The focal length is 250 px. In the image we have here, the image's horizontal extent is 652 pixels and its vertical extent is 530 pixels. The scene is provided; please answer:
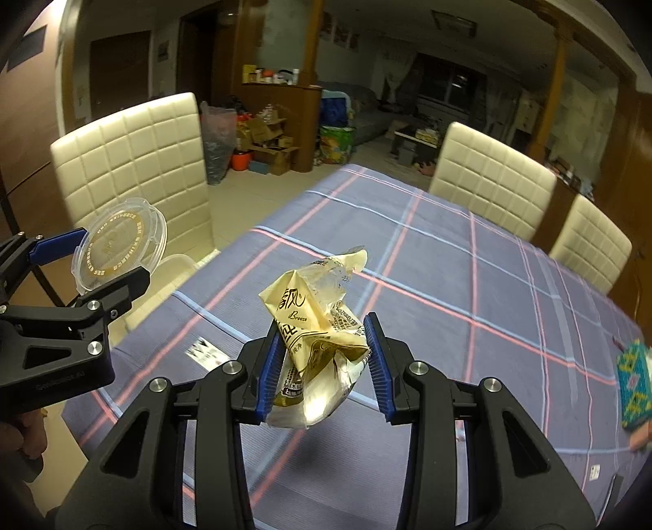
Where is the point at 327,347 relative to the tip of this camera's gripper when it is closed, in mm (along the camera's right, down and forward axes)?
(0, -3, -35)

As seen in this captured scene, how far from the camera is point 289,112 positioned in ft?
6.69

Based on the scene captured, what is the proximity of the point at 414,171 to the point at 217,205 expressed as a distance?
7.912ft

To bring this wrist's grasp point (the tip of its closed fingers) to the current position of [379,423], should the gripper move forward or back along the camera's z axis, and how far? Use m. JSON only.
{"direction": "forward", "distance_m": 0.069}

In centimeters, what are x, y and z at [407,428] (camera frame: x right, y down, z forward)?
(8.0, 16.2, 19.6)

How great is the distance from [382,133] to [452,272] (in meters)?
4.48

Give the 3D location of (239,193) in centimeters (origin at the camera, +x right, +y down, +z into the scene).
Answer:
(-71.6, -57.2, 197.2)

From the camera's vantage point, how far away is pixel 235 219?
1698 mm

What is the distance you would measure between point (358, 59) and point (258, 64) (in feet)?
9.38

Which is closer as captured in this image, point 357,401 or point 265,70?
point 357,401

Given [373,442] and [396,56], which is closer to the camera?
[373,442]

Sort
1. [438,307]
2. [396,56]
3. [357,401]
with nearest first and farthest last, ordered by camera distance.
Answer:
[357,401] → [438,307] → [396,56]

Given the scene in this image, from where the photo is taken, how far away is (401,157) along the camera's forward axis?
3.04 m

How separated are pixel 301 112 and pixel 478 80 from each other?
466.4cm

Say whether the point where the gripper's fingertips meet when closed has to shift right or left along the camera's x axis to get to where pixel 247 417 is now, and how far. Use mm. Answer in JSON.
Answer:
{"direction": "left", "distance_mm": 24}

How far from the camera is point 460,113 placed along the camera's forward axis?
14.444 feet

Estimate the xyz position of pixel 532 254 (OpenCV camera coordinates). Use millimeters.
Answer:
(525, -17, 477)

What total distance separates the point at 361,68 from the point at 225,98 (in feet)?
11.20

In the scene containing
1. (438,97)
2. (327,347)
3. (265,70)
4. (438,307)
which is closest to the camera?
(327,347)

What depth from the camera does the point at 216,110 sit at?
178.9cm

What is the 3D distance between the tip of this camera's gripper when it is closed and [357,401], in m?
0.13

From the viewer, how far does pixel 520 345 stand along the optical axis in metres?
0.28

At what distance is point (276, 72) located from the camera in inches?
81.14

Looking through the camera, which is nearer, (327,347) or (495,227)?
(327,347)

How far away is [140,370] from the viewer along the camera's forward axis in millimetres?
191

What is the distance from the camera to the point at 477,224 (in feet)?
1.71

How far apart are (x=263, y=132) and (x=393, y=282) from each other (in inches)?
86.05
